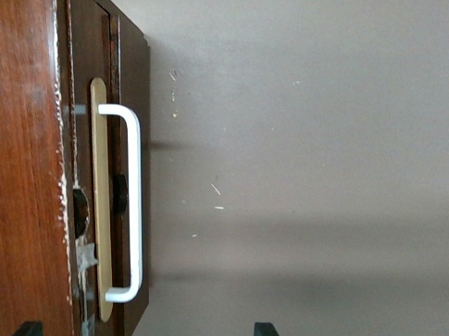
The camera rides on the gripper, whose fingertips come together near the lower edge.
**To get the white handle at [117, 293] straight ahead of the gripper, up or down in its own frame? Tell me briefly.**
The gripper should go down.

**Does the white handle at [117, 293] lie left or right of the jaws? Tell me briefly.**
Hmm, left.

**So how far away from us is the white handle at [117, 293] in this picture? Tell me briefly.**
It's about 30.7 centimeters away.

